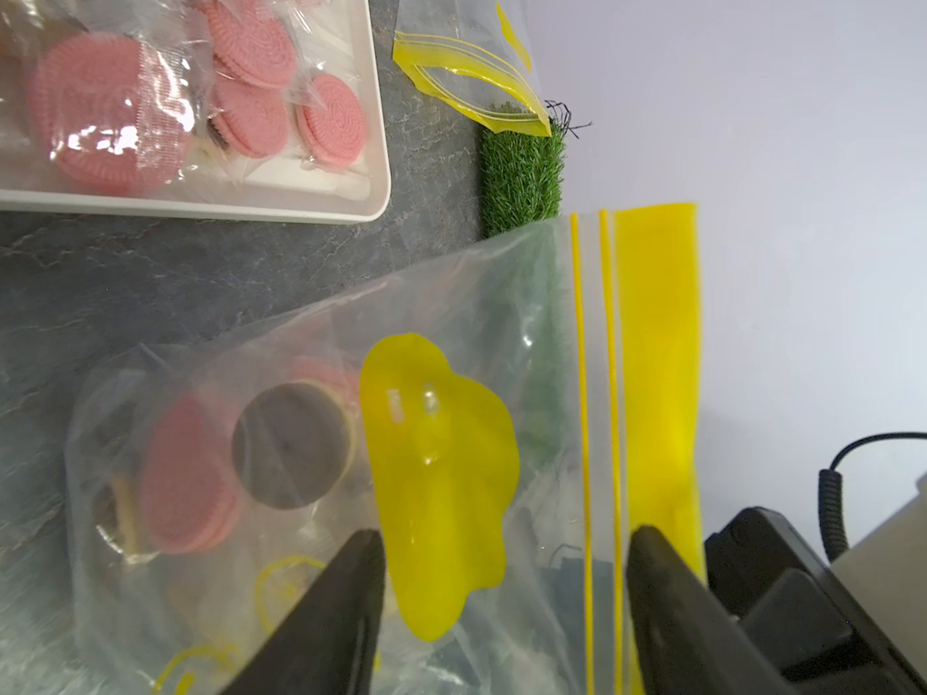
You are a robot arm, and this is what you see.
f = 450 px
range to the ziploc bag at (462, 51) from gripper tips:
13 inches
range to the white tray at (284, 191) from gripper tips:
8 inches
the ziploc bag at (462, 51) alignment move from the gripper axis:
left 1 inch, then up 4 inches
